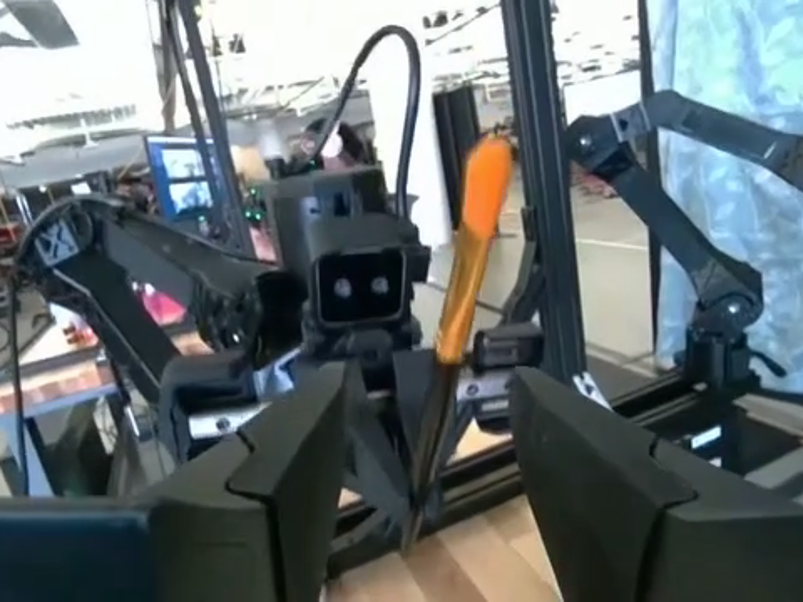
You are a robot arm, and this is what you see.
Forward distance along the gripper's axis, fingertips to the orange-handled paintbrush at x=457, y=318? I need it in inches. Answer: 0.8 inches
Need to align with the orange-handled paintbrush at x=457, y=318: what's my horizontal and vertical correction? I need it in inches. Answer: 0.3 inches to the right; 0.4 inches up
